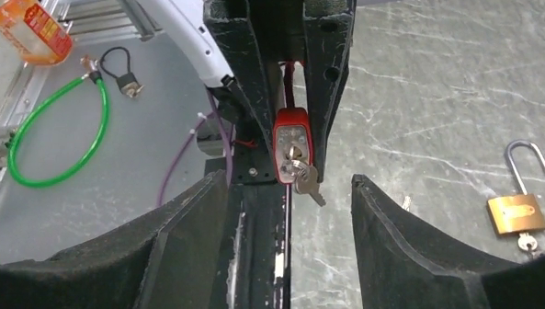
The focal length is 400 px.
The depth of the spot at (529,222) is 45.9cm.
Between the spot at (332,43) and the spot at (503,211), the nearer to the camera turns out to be the spot at (332,43).
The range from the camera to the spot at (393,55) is 64.9cm.
